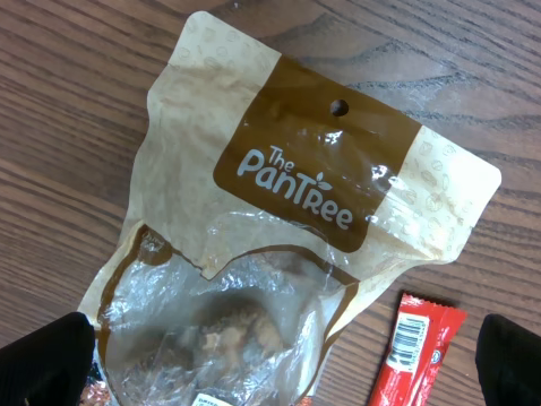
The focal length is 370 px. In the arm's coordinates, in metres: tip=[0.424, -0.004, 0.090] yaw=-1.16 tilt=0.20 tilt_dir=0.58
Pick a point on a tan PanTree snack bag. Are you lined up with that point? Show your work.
Tan PanTree snack bag: pixel (303, 193)
Where the gripper would land: (283, 243)
Offset right in the image ~ 0.009 m
Offset up in the image ~ 0.022 m
Image right, in the arm's axes = (cos(yaw), sin(yaw)) = (cos(-1.16), sin(-1.16)) = (0.399, -0.917)
Image up, in the arm's axes = (-sin(yaw), cos(yaw)) = (0.917, 0.399)
Move = offset right * image right + offset up * image up = 0.009 * (0.399, -0.917) + 0.022 * (0.917, 0.399) = (0.024, 0.001) m
Target = tip + move = (0.424, -0.004) + (0.024, 0.001) = (0.448, -0.003) m
Distance to move = sqrt(0.024**2 + 0.001**2) = 0.024 m
Lined up (within 0.02 m)? 0.024 >= 0.02, so no
